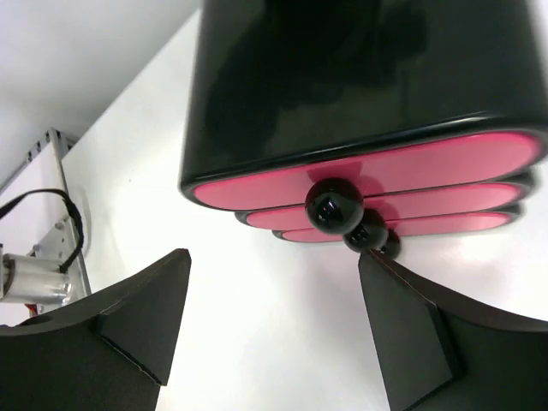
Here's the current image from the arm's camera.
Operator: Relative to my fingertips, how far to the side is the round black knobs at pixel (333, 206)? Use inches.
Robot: 1.2 inches right
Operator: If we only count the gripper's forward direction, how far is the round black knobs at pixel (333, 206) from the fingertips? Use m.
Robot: 0.029 meters
